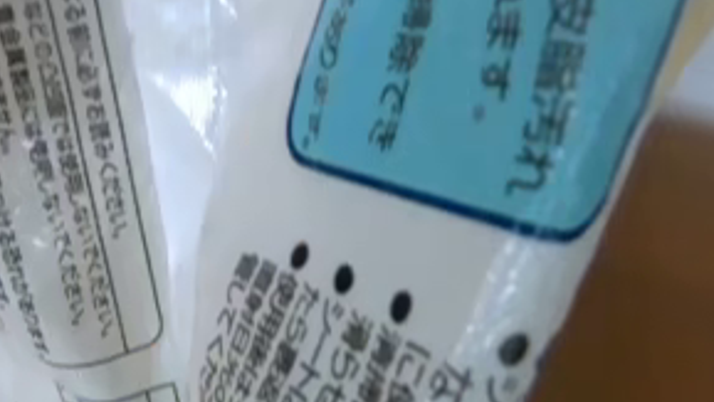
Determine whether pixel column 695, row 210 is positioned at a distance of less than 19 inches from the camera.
no
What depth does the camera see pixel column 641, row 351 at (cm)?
That's 59.9 centimeters.
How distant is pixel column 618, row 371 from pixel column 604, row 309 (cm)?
The distance is about 4.8 centimeters.
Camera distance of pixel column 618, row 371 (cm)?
Roughly 59.2 centimeters.
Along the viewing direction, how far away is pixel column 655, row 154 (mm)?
I'd estimate 683 millimeters.
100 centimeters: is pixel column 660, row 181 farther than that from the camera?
no
